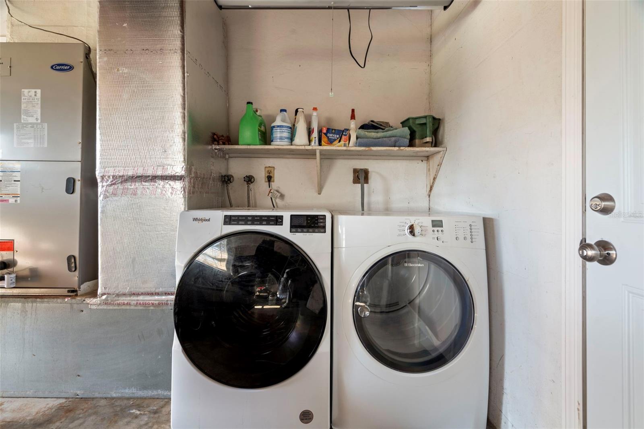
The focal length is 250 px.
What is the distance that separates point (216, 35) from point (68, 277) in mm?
1730

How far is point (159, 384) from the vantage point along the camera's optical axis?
143 cm

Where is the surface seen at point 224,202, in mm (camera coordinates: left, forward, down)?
(704, 1810, -86)

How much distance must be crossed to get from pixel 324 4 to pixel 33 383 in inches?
106

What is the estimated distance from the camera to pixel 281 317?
1111 millimetres

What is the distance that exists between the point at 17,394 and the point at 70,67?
6.29ft

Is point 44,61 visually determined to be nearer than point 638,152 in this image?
No

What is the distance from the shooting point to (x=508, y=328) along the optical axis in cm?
112

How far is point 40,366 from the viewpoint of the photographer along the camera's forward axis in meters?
1.45

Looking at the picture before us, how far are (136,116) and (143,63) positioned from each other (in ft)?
0.90

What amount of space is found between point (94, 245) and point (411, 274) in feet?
6.09

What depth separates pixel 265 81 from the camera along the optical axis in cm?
183

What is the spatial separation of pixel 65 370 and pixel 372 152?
2.23 meters

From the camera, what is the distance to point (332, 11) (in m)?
1.82

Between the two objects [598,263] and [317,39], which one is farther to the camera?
[317,39]

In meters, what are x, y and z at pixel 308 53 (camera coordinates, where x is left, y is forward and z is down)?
(0.10, 1.83, -1.18)

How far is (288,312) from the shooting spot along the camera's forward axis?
3.64 feet

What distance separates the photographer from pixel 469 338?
3.64 feet

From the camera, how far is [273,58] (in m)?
1.83

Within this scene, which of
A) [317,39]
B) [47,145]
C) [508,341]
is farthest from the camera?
[317,39]

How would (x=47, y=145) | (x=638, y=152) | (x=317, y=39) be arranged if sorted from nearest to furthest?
(x=638, y=152) → (x=47, y=145) → (x=317, y=39)

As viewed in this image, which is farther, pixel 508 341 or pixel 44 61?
pixel 44 61

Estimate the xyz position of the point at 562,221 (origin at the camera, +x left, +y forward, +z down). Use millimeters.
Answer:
(-849, 884, 26)
